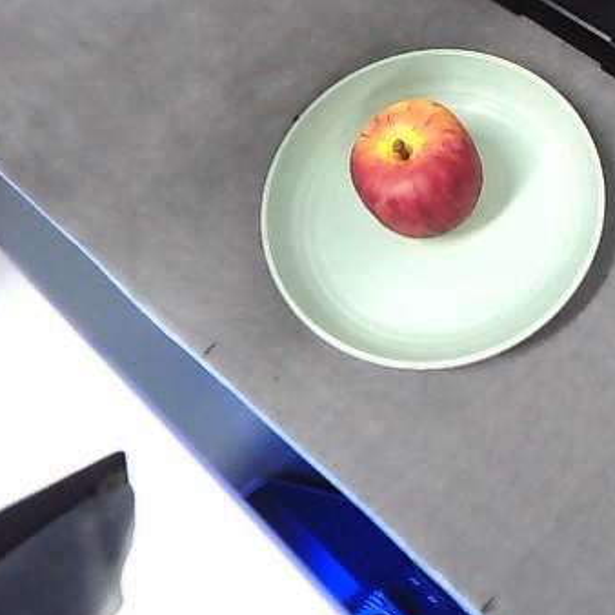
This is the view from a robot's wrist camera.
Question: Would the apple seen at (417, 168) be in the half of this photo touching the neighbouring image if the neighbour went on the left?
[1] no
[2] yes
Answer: 1

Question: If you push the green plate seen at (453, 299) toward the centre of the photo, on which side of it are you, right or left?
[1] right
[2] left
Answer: 1

